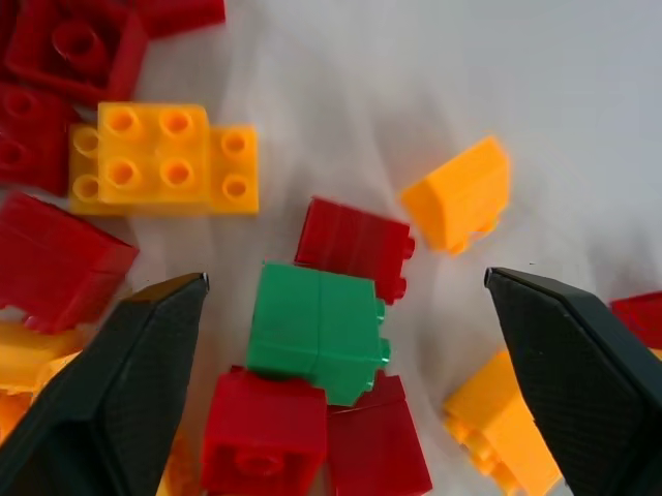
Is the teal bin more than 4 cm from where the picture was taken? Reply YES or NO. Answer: Not in this picture
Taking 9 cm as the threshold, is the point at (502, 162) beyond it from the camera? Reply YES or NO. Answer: YES
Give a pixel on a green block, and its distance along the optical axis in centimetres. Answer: (318, 330), 10.5 cm
